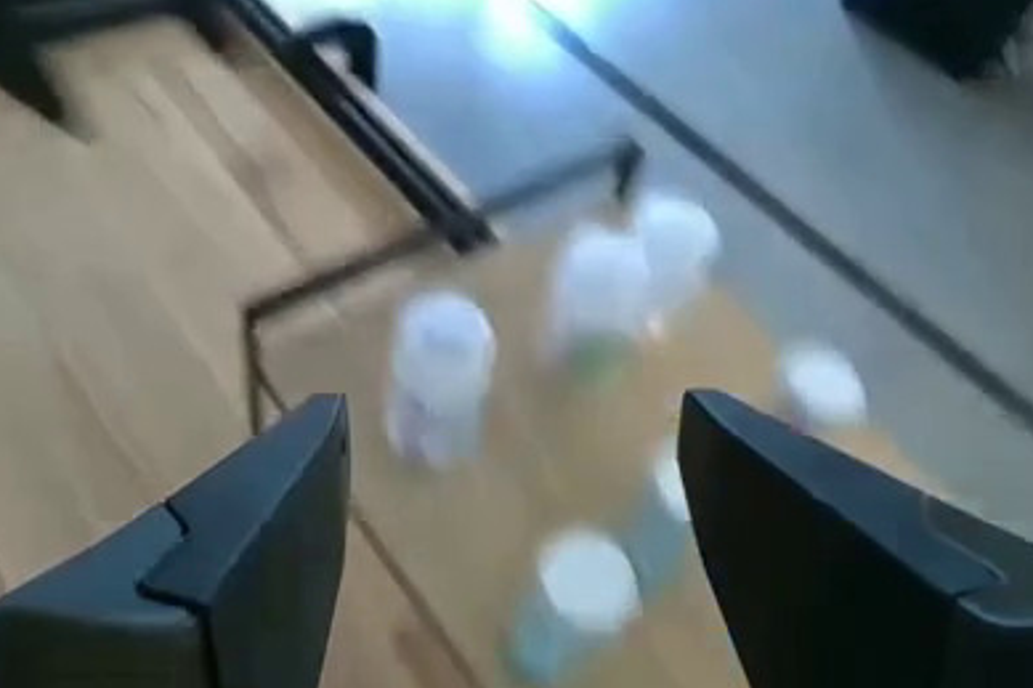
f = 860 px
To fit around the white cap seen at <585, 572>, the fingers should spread 24 mm.
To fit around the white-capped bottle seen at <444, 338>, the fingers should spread 33 mm.
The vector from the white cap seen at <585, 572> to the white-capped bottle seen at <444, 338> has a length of 87 mm.
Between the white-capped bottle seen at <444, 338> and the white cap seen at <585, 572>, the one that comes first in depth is the white cap.
